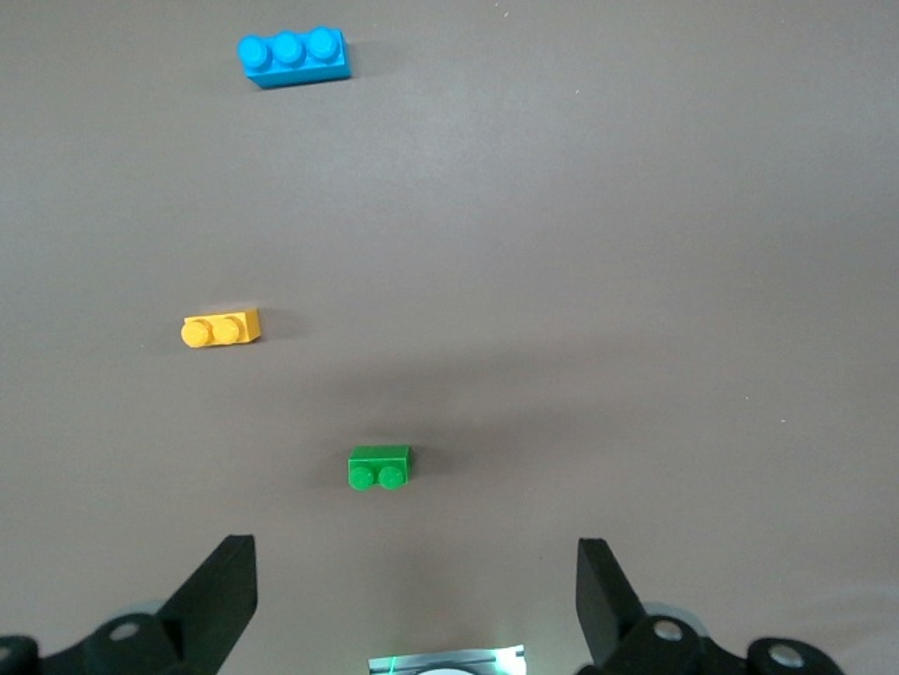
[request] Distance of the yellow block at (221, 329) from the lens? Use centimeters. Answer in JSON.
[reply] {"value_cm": 53.5}
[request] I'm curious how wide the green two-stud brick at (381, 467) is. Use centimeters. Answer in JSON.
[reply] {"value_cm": 4.5}
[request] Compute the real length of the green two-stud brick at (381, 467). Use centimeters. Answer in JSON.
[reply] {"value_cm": 6.6}
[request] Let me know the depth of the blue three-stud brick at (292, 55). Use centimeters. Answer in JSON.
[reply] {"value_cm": 49.4}
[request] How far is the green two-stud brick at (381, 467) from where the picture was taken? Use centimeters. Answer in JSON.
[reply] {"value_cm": 57.6}
